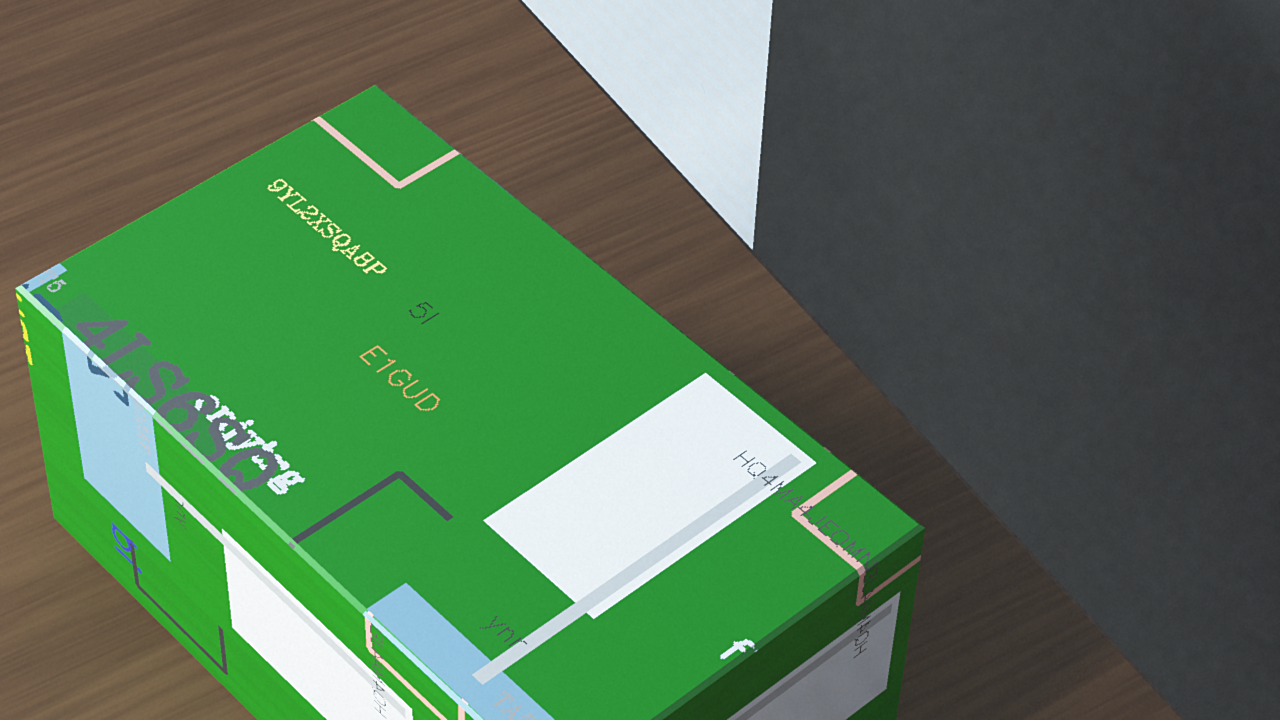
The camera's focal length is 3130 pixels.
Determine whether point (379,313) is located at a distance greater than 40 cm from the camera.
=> yes
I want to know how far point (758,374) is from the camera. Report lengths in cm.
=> Close to 60.9 cm.
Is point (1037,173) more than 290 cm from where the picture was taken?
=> no
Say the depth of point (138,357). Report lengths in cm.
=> It's about 52.2 cm away.
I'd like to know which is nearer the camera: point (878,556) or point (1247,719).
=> It's point (878,556).
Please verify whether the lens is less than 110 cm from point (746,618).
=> yes
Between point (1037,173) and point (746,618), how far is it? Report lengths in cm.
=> Close to 71.5 cm.
